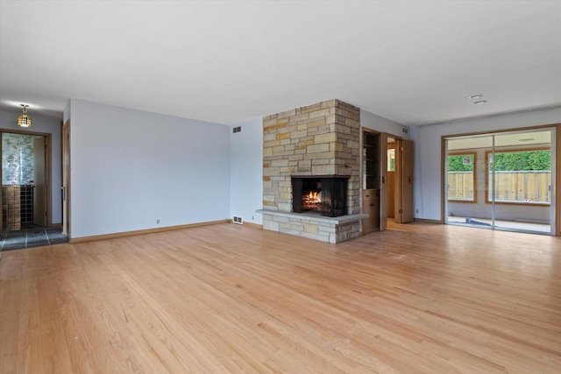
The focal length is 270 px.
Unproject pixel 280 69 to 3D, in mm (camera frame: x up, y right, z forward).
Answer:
(1545, 6, 3537)

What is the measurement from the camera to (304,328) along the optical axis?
2072mm

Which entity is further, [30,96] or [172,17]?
[30,96]

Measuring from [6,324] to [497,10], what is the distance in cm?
481

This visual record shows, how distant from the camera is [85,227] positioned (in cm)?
498

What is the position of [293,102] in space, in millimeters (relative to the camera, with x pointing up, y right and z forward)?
(1594, 238, 5043)

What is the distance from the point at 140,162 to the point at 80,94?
1589 millimetres

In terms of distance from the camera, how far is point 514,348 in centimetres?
183

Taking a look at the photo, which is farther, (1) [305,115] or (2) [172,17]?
(1) [305,115]

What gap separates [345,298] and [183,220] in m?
4.75

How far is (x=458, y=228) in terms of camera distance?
6.34 metres

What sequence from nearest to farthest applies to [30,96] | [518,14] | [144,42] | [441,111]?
[518,14] < [144,42] < [30,96] < [441,111]

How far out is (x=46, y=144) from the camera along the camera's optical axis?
643cm

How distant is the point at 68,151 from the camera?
5051 mm

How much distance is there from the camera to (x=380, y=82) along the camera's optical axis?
13.2 feet

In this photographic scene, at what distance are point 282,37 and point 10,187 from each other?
7.77m

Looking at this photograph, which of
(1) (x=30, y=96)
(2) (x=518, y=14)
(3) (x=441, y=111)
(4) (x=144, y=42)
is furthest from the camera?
(3) (x=441, y=111)

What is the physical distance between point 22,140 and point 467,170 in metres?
11.6

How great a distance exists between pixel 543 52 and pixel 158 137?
6382mm

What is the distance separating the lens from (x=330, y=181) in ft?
16.2

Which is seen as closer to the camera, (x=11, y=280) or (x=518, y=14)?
(x=518, y=14)

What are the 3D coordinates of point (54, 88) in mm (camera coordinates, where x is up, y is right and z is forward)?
(1573, -3616, 4309)

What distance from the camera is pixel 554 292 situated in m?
2.74
